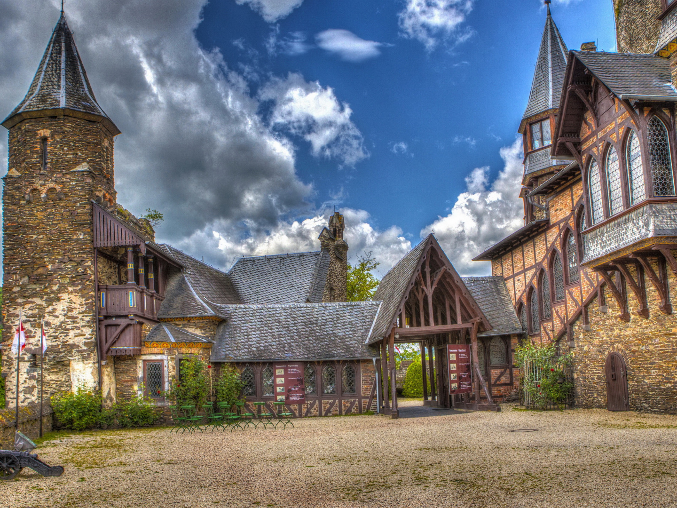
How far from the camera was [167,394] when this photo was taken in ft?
67.5

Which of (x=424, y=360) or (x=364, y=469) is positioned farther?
(x=424, y=360)

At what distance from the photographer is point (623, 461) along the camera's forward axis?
949 centimetres

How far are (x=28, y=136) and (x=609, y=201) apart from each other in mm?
18685

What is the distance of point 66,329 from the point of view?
20708 millimetres

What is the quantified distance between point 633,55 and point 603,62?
914 millimetres

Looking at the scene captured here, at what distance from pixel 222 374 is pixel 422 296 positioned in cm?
747

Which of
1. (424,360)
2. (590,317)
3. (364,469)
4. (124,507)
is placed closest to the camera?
(124,507)

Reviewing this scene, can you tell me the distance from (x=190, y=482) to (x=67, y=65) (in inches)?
741

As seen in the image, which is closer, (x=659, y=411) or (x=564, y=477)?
(x=564, y=477)

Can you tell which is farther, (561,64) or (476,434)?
(561,64)

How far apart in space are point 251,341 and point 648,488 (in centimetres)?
1692

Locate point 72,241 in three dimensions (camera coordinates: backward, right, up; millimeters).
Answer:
(-21162, -8750, 407)

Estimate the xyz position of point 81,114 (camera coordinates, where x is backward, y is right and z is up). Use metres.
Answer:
(-22.10, -8.82, 4.78)

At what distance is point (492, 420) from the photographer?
56.3 feet

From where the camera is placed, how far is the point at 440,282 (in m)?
21.9

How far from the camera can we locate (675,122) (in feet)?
49.7

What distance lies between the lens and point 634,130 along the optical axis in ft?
50.0

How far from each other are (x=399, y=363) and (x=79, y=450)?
99.2ft

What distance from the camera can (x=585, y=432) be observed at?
44.1 ft

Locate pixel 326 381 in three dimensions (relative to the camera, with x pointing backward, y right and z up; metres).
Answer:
(-22.57, -0.44, -4.49)

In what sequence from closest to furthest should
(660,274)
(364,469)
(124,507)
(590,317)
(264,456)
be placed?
(124,507), (364,469), (264,456), (660,274), (590,317)

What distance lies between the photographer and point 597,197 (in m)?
17.4
